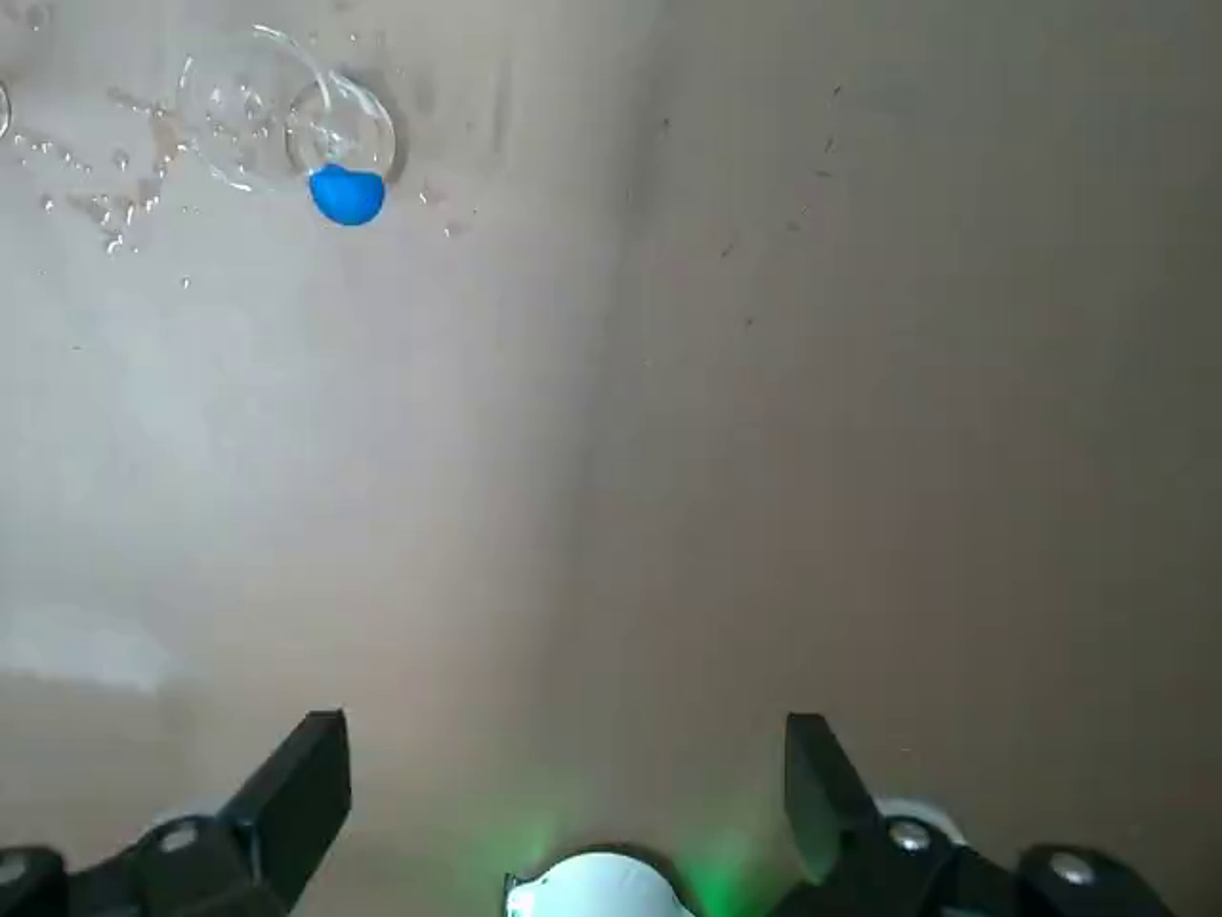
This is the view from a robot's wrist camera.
Input: What width must the gripper clear to close on the blue bulb?
(1) 66 millimetres
(2) 35 millimetres
(3) 127 millimetres
Output: (2)
Input: what is distance of the blue bulb to the camera
(1) 361 millimetres
(2) 578 millimetres
Output: (1)
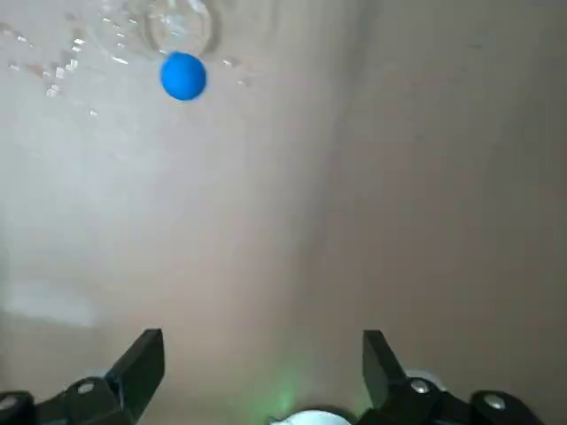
Input: what is distance of the blue bulb to the camera
(1) 469 millimetres
(2) 251 millimetres
Output: (2)
